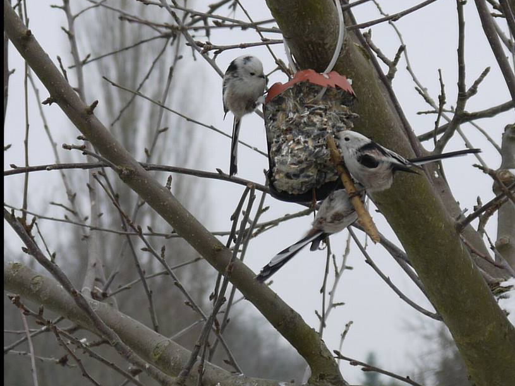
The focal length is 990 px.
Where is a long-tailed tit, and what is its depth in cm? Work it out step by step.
Position in the image: (380, 160)
Edges: (341, 154), (478, 151)
Size in the image = sqrt((478 - 341)^2 + (154 - 151)^2) = 137 px
Real size ≈ 12.8 cm
Depth = focal length * real size / size in the image = 990 * 12.8 / 137 = 92.5 cm
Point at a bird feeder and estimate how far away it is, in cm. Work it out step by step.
Position in the image: (306, 132)
Edges: (292, 201), (316, 72)
Size in the image = sqrt((316 - 292)^2 + (201 - 72)^2) = 131 px
Real size ≈ 13.3 cm
Depth = focal length * real size / size in the image = 990 * 13.3 / 131 = 100.5 cm
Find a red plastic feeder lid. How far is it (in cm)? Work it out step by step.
Position in the image: (314, 79)
Edges: (268, 87), (347, 78)
Size in the image = sqrt((347 - 268)^2 + (87 - 78)^2) = 80 px
Real size ≈ 7.8 cm
Depth = focal length * real size / size in the image = 990 * 7.8 / 80 = 96.5 cm
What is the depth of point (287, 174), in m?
0.991
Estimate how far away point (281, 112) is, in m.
1.041
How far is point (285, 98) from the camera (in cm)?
103.7
